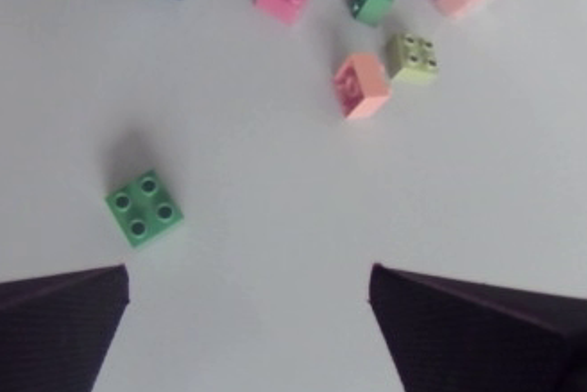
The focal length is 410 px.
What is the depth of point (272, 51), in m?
0.269
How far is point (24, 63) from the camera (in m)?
0.235
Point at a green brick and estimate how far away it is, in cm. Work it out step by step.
Pixel: (140, 203)
Opposite edges: (128, 183), (159, 233)
Size in the image = sqrt((159 - 128)^2 + (233 - 183)^2) = 59 px
Physical size ≈ 3.1 cm
Distance from the camera = focal length * physical size / size in the image = 410 * 3.1 / 59 = 21.5 cm
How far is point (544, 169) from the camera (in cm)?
29.0
